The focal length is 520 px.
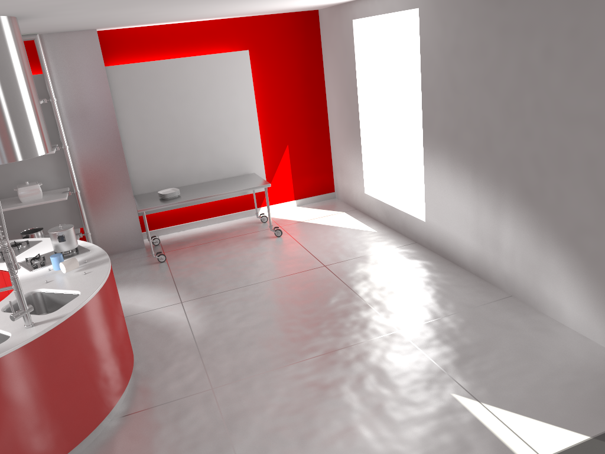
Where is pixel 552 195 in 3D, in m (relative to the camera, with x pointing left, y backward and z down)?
(-1.82, -3.81, -0.23)

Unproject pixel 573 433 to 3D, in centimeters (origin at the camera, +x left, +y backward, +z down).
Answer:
(-152, -294, 116)

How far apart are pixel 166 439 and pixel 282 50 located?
17.0ft

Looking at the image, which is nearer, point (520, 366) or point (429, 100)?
point (520, 366)

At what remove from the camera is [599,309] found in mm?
3626

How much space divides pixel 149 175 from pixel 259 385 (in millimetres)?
3646

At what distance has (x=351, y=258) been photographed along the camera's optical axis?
18.4ft

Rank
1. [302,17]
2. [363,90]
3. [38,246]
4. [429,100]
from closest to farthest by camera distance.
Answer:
[38,246]
[429,100]
[363,90]
[302,17]

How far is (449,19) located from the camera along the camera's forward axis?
14.7 feet

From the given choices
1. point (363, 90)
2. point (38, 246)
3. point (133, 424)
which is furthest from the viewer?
point (363, 90)

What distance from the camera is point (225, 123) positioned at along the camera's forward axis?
6.61 meters

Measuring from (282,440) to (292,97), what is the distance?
5.02m

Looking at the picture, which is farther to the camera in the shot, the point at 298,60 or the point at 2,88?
the point at 298,60

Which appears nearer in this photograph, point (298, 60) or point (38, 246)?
point (38, 246)

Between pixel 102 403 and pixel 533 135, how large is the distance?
3.51 m

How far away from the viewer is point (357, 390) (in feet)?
11.5

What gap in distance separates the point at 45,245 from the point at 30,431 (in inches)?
72.8

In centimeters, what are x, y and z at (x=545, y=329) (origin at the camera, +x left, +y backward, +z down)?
(-182, -394, 77)

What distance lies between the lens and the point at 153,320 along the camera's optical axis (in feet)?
15.6

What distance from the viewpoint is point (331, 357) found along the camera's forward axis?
3.90 metres

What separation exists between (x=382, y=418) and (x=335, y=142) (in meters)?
4.74

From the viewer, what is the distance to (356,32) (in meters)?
6.15

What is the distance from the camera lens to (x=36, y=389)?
2888 mm
